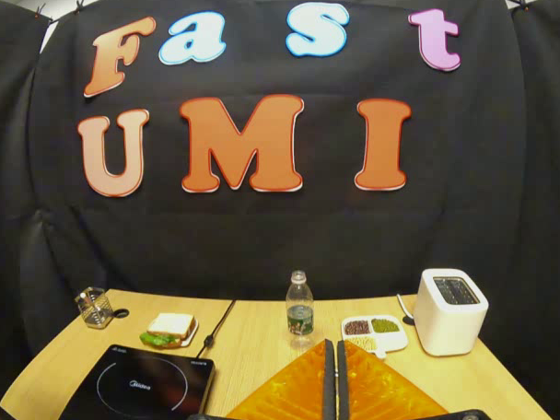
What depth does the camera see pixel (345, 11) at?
That's 60.7cm.
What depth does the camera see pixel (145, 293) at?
That's 83.5cm.
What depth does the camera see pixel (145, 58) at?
That's 66.7cm.
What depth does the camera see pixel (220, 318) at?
That's 70.8cm.
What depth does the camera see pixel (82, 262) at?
That's 84.9cm.
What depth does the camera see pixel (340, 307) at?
That's 75.5cm.
